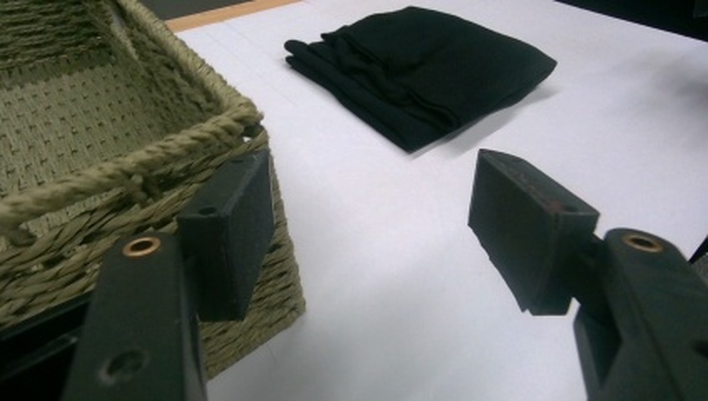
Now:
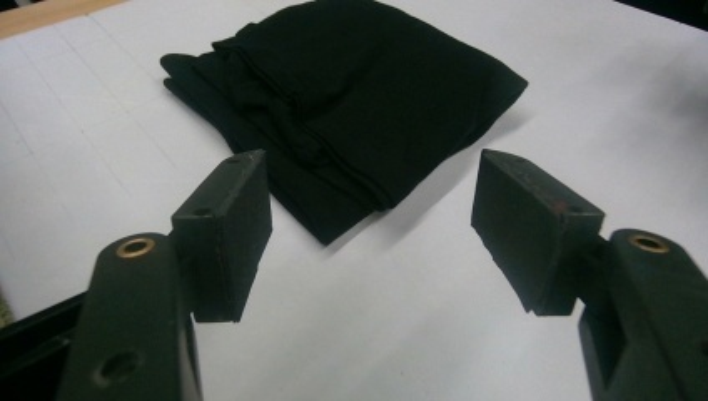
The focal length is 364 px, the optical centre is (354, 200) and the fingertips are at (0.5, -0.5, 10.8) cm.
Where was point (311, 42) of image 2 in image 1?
[393, 34]
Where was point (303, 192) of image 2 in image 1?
[394, 119]
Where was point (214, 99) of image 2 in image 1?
[326, 66]
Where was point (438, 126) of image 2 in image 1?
[490, 84]
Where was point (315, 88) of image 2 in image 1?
[400, 58]
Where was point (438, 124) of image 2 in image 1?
[490, 83]
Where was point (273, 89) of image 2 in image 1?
[370, 58]
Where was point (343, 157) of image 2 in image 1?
[423, 97]
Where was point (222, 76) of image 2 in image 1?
[332, 53]
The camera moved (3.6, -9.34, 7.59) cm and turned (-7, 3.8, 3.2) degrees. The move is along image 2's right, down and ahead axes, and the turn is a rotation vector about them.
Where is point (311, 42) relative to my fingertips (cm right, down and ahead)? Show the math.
Same point in image 1: (393, 34)
Lens distortion: small
Corrected for the turn = (393, 34) rotated by (7, -3.8, -3.2) degrees = (359, -24)
Parallax in y = -24 - 42 = -66 px
Pixels from centre = -24 - 200 = -224 px
Depth = (focal length × move down - pixels from centre × move ahead) / parallax = (364 × (-9.34) - (-224) × 7.59) / (-66) = (-3399.76 - (-1700.16)) / (-66) = -1699.6 / (-66) = 25.8 cm
Right of the camera = (x - centre x) × depth / focal length = (311 - 354) × 25.8 / 364 = -3.0 cm
Down from the camera = (y - centre y) × depth / focal length = (42 - 200) × 25.8 / 364 = -11.2 cm
From the fingertips = (right, down, depth) - fingertips = (-3.0, -11.2, 25.8) - (0.5, -0.5, 10.8) = (-3.5, -10.7, 15.0) cm
Would the fingertips close on that exact spot? no
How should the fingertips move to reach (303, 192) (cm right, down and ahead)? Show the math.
Same point in image 1: (394, 119)
Lens distortion: small
Corrected for the turn = (394, 119) rotated by (7, -3.8, -3.2) degrees = (365, 70)
Parallax in y = 70 - 192 = -122 px
Pixels from centre = 70 - 200 = -130 px
Depth = (focal length × move down - pixels from centre × move ahead) / parallax = (364 × (-9.34) - (-130) × 7.59) / (-122) = (-3399.76 - (-986.7)) / (-122) = -2413.06 / (-122) = 19.8 cm
Right of the camera = (x - centre x) × depth / focal length = (303 - 354) × 19.8 / 364 = -2.8 cm
Down from the camera = (y - centre y) × depth / focal length = (192 - 200) × 19.8 / 364 = -0.4 cm
From the fingertips = (right, down, depth) - fingertips = (-2.8, -0.4, 19.8) - (0.5, -0.5, 10.8) = (-3.3, 0.1, 9.0) cm
Would the fingertips close on that exact spot? no
